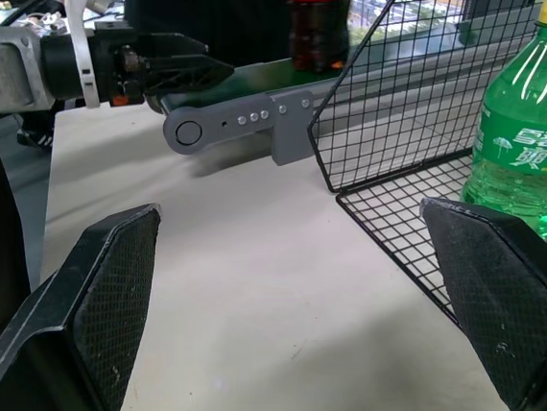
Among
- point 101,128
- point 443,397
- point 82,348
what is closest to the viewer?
point 82,348

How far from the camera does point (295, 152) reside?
1.228 ft

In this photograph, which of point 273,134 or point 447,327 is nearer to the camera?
point 447,327

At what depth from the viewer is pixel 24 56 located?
10.20 inches

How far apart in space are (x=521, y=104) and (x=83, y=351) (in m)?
0.24

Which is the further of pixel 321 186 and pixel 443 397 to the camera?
pixel 321 186

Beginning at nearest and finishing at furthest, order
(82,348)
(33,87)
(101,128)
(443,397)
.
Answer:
(82,348) → (443,397) → (33,87) → (101,128)

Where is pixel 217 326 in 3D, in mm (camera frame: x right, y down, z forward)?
(-34, 72, 227)

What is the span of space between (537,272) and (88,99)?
30.5 centimetres

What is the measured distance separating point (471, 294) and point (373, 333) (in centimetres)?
14.6

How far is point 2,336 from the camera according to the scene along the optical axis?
0.181 ft

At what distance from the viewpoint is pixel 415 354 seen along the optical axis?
20.6cm

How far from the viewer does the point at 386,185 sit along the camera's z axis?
339 millimetres

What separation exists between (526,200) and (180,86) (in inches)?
10.50

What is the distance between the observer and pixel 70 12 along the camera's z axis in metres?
0.26

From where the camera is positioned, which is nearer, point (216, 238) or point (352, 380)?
point (352, 380)

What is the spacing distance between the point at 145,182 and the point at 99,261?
0.31 m

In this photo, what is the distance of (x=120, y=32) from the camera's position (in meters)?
0.28

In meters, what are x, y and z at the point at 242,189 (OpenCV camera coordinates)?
(-0.029, -0.015, 0.346)

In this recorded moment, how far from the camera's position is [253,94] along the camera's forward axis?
0.34m

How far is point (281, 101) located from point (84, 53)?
16.6 cm

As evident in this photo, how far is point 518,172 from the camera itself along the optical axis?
231 mm

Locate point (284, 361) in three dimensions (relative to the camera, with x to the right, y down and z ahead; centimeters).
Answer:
(0.6, 8.4, 20.7)
